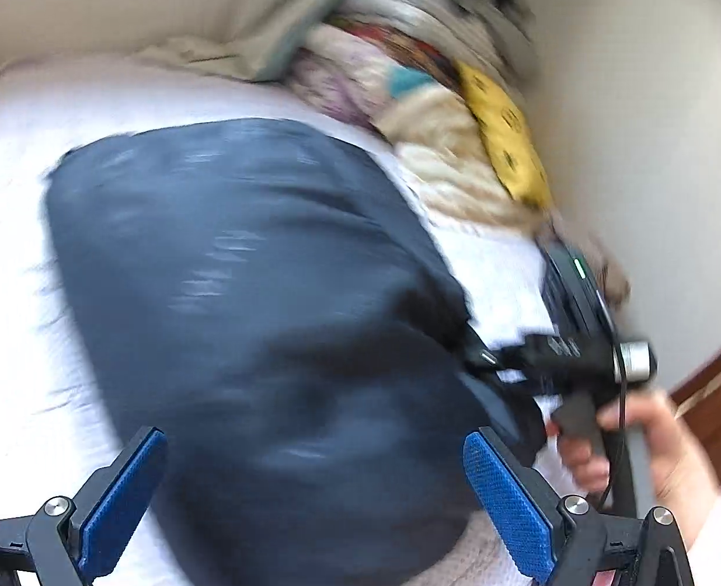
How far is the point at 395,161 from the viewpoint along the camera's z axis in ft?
2.14

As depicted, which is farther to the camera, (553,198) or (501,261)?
(553,198)

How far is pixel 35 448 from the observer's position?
0.446 feet

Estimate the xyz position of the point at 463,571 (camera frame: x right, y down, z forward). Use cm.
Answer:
(9.1, 21.5, 21.4)

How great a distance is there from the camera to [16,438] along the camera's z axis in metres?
0.13

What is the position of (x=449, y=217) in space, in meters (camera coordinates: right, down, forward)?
(0.150, -0.127, 0.584)

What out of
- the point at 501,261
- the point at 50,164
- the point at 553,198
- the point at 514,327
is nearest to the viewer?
the point at 50,164

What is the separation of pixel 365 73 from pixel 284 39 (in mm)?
214

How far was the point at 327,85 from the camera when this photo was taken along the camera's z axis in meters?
0.67

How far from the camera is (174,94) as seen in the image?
514mm

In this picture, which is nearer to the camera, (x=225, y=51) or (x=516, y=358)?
(x=516, y=358)

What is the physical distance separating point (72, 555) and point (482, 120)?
826 mm

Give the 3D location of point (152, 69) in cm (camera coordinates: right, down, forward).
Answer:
(-42.1, -50.3, 57.0)

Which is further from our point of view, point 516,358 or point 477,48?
point 477,48

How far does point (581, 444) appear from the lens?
0.20 meters

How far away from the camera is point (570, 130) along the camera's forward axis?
78.2 cm

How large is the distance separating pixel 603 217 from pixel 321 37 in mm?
781

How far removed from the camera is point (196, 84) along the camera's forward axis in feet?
1.88

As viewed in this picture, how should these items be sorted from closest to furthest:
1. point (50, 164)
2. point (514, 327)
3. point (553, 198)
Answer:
point (50, 164) < point (514, 327) < point (553, 198)

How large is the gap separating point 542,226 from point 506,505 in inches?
29.63

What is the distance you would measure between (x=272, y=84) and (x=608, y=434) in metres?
0.87

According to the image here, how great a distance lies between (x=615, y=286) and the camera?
2.048 feet

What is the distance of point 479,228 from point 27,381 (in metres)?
0.65
